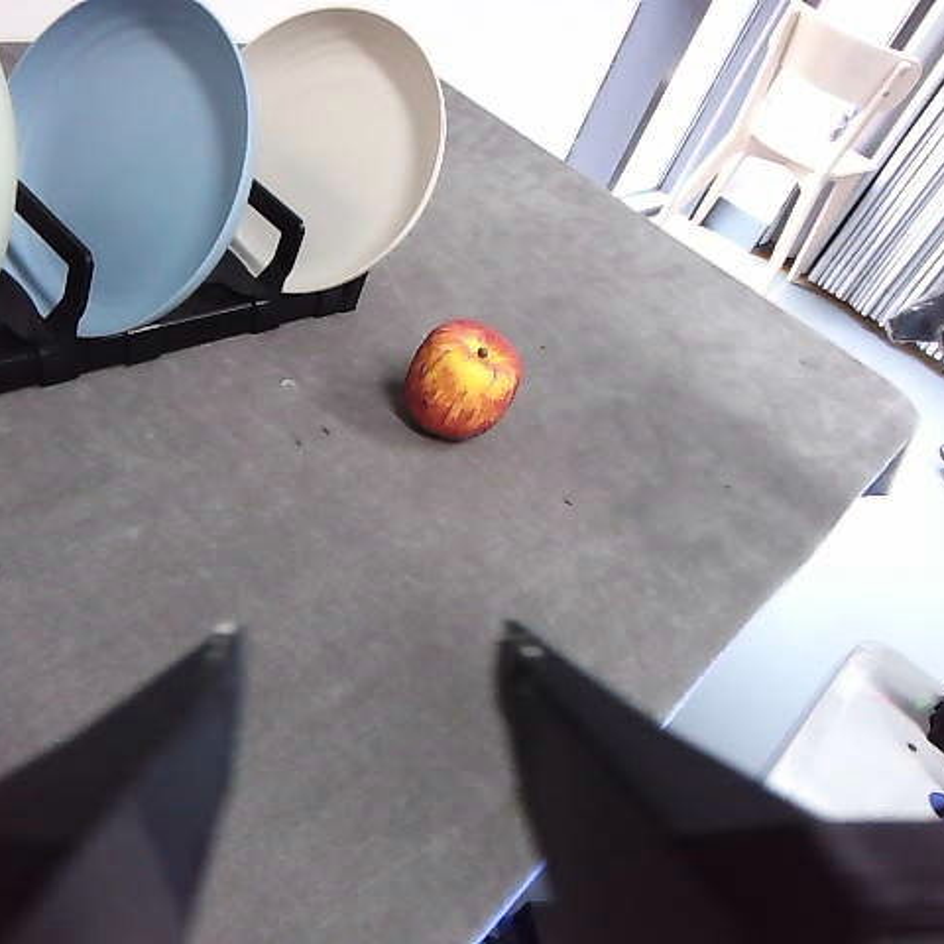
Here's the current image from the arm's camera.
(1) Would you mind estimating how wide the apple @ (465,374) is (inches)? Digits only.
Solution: 2.7
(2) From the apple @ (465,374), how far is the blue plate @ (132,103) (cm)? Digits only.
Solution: 25.7
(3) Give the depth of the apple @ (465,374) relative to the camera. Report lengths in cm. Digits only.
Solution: 55.4
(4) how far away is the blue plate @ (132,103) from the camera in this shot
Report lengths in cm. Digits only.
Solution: 53.7
